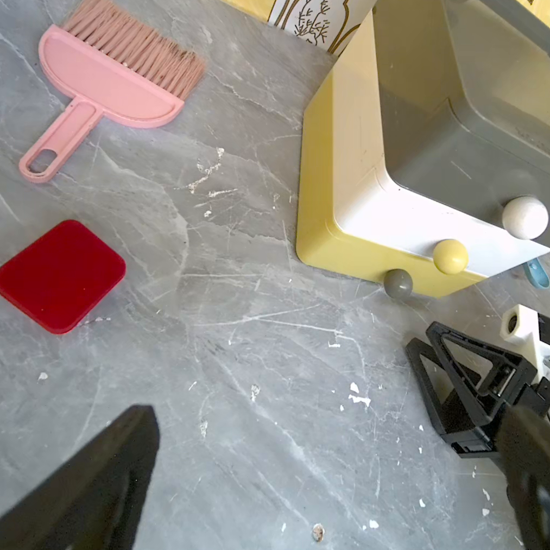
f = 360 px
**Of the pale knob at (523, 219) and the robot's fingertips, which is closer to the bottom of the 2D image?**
The robot's fingertips are nearer the bottom of the 2D image than the pale knob at (523, 219).

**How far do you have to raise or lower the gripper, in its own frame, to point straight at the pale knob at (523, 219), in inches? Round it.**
You'd move 1 in down.

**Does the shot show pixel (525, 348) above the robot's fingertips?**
Yes.

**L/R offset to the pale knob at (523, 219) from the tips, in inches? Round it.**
From here, 5 in to the right.

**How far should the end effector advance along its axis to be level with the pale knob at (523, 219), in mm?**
That'd be 162 mm.

